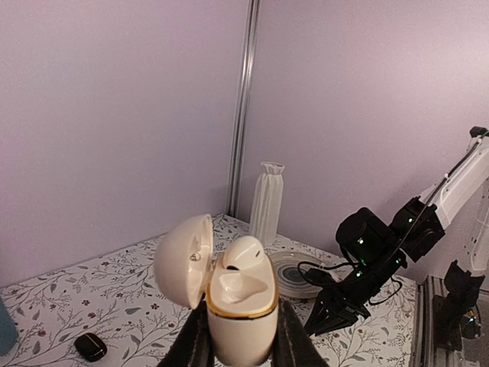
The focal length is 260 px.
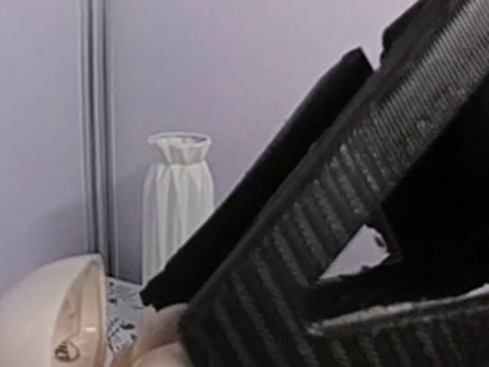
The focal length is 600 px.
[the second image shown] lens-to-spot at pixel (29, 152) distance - 752 mm
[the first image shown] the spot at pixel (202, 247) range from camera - 84 mm
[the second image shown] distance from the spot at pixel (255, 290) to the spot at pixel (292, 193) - 13 mm
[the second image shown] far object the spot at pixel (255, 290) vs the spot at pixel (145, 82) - the spot at pixel (145, 82)
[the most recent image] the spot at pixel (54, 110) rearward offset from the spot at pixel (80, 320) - 694 mm
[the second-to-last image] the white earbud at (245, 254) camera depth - 87 mm
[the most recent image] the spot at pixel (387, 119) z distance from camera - 74 mm
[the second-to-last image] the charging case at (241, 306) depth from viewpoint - 67 mm
